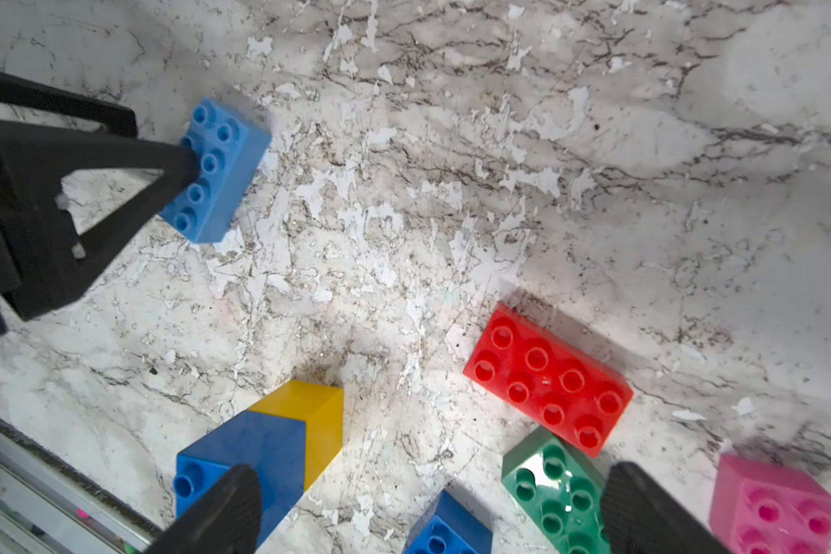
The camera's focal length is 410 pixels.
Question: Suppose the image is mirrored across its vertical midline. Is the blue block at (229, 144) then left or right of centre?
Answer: right

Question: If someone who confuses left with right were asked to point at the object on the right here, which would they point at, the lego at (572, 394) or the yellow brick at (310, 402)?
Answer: the yellow brick

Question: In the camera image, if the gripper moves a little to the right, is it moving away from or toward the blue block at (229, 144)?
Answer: away from

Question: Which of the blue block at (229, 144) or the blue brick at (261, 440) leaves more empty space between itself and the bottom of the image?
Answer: the blue block

